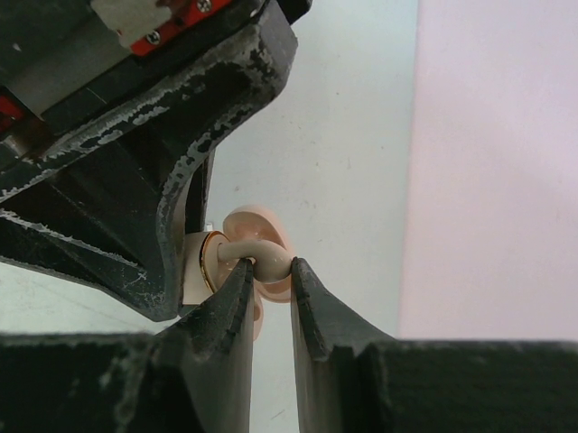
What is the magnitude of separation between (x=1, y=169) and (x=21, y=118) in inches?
0.43

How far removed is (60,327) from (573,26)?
0.694m

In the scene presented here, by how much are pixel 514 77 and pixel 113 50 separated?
0.655m

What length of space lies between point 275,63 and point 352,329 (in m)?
0.052

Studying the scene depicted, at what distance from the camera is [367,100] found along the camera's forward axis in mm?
575

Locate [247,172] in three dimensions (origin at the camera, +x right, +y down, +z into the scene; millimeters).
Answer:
(-46, -48, 425)

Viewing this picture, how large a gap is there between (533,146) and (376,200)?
23.4 cm

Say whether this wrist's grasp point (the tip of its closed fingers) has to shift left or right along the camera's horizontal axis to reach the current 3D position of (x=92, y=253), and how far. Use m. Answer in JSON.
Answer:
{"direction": "left", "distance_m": 0.053}

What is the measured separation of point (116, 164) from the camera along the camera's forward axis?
8.7cm

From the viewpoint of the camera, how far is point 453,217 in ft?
2.171

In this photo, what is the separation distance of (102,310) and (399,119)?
0.529 m

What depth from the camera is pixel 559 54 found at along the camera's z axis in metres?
0.540

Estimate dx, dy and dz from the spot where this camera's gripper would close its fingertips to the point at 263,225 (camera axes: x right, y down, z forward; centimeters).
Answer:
(-0.3, -1.5, -0.3)

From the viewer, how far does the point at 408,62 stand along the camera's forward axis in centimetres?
64.9

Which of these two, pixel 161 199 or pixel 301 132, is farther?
pixel 301 132

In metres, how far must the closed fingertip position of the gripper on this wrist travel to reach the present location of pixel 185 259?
0.033

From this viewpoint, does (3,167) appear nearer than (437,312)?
Yes

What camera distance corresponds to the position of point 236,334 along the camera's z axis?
0.078 m

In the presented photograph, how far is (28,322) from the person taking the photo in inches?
11.26

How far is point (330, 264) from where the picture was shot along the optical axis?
56.2cm

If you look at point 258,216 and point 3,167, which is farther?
point 258,216

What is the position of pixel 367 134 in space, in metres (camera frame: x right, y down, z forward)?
(0.116, -0.122, 0.587)

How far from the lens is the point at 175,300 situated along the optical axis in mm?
135

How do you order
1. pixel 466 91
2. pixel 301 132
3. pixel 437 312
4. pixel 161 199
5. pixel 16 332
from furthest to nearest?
1. pixel 437 312
2. pixel 466 91
3. pixel 301 132
4. pixel 16 332
5. pixel 161 199

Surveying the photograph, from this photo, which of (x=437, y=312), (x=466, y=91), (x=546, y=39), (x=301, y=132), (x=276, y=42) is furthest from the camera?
(x=437, y=312)

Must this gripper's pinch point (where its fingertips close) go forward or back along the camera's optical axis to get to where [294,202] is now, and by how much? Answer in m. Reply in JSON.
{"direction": "forward", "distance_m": 0.339}

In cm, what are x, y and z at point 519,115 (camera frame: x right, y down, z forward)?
(33.8, -14.8, 58.0)
